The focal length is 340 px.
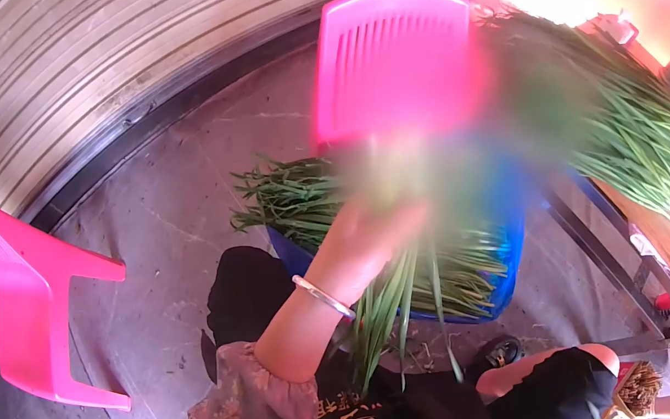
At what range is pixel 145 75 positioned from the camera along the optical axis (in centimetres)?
88.8

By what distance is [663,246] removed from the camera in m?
0.37

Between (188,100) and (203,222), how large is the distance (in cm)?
43.0

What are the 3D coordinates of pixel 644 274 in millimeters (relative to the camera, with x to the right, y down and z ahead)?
(679, 160, 512)

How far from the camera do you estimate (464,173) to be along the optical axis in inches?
22.45

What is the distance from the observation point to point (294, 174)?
617mm

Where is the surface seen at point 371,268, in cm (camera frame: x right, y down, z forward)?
(2.9, 4.7, 26.7)

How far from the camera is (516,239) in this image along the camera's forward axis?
0.55 meters

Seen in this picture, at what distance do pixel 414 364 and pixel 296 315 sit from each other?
0.65 meters

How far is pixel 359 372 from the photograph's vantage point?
0.42 m

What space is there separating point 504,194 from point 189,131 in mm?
999

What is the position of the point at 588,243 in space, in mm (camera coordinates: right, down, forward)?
(527, 77, 563)

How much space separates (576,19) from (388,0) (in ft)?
2.94

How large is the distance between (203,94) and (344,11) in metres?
0.81

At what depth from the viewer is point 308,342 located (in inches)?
10.41

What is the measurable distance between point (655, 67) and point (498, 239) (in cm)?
83.1

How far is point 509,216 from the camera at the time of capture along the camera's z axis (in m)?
0.56

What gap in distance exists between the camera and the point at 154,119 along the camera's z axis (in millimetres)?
1023
